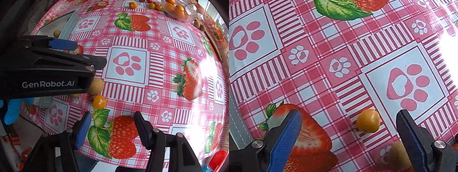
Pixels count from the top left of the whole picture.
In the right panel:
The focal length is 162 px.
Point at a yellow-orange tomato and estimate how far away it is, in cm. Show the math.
Position in the image: (368, 121)
Edges: (364, 132), (373, 108)
Span in the image = √((373 − 364)² + (132 − 108)²) = 26 px
Actual span ≈ 2.1 cm
Depth = focal length × actual span / span in the image = 162 × 2.1 / 26 = 13.1 cm
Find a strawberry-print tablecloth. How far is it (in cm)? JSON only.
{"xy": [399, 16], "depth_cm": 16.3}
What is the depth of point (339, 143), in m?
0.130
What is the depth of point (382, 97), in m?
0.141
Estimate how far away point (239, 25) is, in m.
0.149
